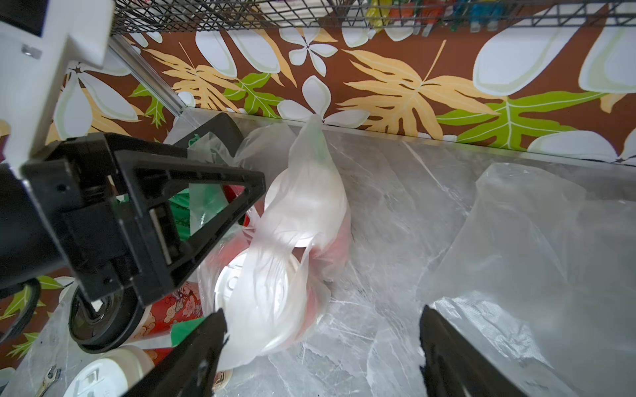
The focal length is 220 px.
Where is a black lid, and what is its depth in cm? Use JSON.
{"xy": [100, 330], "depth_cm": 22.8}
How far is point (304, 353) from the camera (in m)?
0.34
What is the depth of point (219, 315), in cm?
9.4
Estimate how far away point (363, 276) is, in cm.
35.9
